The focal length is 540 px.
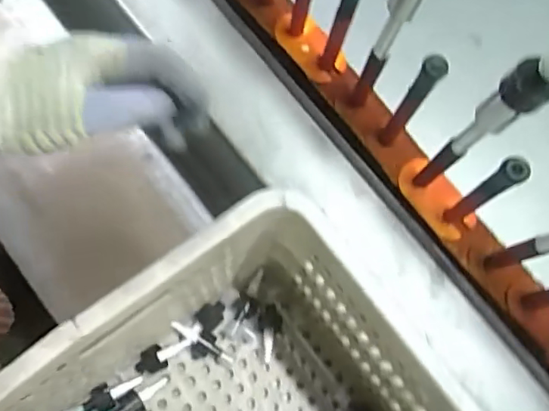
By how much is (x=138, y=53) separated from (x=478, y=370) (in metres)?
0.411

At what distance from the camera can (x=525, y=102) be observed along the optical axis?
1.101 feet

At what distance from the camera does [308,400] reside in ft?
2.152

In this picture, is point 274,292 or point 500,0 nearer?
point 274,292

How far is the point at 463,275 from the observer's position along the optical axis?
0.524m

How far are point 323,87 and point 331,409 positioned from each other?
378 mm

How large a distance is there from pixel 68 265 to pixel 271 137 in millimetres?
341

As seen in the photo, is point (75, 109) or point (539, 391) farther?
point (539, 391)

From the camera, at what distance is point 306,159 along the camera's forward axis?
55.8cm

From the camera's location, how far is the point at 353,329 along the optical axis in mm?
516

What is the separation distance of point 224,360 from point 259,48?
36.2cm

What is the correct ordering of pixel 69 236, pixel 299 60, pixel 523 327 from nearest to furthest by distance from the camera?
pixel 523 327, pixel 299 60, pixel 69 236

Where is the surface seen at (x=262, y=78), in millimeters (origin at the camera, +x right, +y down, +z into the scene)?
(-13, -136, 577)

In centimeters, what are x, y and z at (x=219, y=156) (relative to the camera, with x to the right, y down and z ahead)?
(-7.5, -6.8, 74.5)

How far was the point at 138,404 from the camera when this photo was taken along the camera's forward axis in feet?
2.018

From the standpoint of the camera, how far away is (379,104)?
1.796 feet

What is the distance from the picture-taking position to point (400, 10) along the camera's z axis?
1.298 ft

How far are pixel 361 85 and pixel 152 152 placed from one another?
0.329 meters

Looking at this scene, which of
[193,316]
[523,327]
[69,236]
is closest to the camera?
[523,327]

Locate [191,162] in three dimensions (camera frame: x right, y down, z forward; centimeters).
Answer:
(-11.4, -5.9, 74.6)

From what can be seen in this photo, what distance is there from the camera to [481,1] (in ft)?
3.464

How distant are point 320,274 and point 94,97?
0.857ft

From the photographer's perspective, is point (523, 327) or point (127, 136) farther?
point (127, 136)
